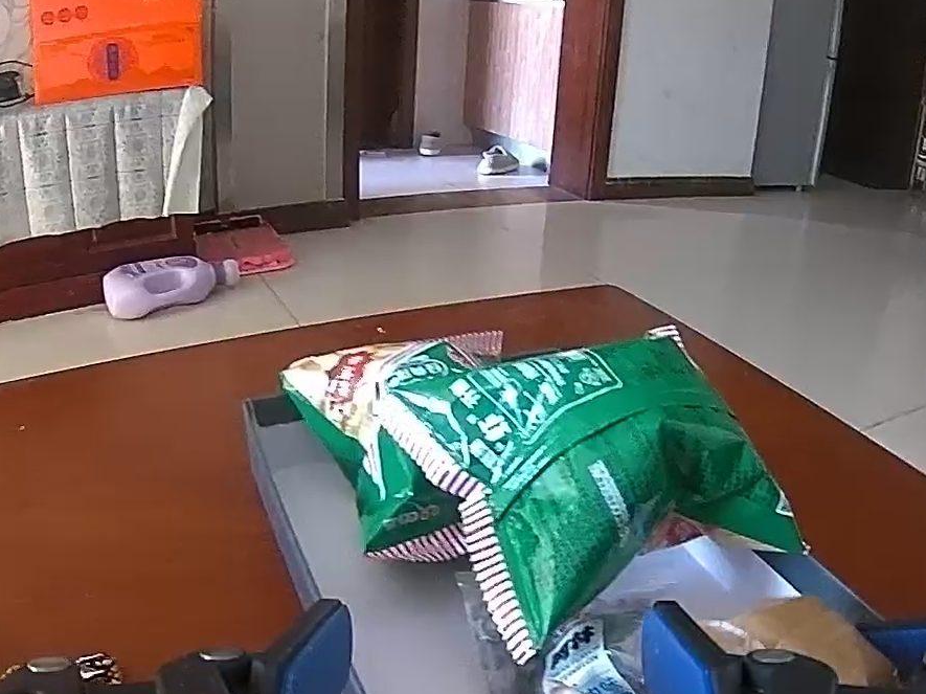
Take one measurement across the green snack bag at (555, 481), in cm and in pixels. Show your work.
True size ≈ 9.9 cm
Edge pixels: (461, 520), (728, 410)
Apparent size = √((728 − 461)² + (520 − 410)²) = 289 px
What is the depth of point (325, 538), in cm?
31.3
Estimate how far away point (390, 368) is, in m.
0.311
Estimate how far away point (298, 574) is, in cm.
29.0
